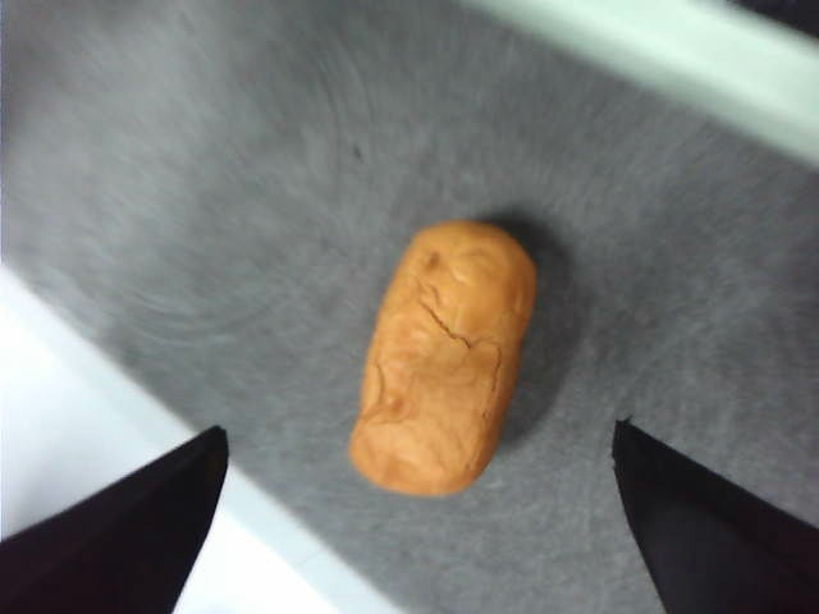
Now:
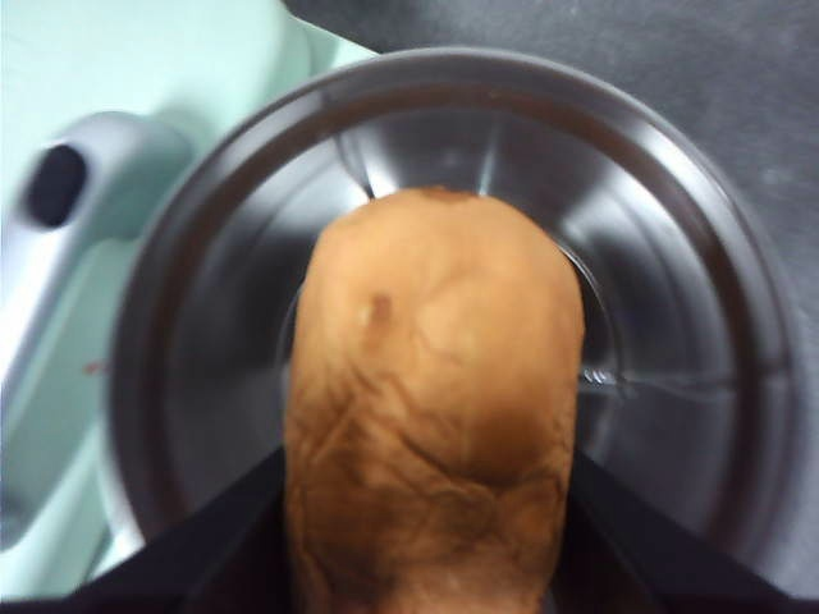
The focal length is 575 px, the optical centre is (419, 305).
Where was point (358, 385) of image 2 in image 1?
moved
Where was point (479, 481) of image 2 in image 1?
moved
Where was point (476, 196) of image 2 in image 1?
moved
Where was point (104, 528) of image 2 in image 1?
out of view
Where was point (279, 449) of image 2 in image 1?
on the gripper
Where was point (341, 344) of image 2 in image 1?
moved
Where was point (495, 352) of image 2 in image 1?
moved
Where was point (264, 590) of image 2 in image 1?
on the gripper
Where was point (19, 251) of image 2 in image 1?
out of view
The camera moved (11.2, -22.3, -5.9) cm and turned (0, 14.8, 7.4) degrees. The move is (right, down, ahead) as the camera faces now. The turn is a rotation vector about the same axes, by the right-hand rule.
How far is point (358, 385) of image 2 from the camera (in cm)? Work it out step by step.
Same point in image 1: it moved, so can't triangulate
Estimated depth: about 7.7 cm
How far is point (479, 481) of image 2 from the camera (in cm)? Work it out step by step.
Same point in image 1: it moved, so can't triangulate
Estimated depth: about 7.5 cm
